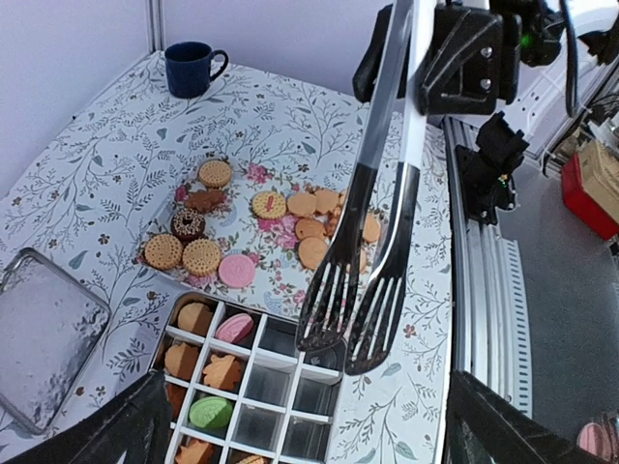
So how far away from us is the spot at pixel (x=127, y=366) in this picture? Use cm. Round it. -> 30cm or so.
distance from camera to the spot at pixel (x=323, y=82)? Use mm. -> The depth is 704mm.
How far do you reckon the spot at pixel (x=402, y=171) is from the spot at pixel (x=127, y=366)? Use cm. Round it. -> They're about 33cm apart.
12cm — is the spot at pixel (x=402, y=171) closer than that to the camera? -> No.
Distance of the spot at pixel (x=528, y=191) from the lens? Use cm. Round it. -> 61cm from the camera.
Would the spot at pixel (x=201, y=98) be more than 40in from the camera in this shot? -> No.
